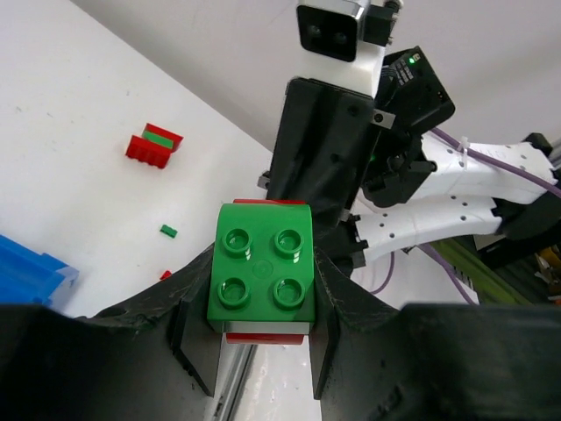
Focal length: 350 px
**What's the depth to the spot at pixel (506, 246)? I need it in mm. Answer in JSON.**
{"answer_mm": 3218}

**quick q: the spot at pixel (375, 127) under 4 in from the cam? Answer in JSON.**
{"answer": false}

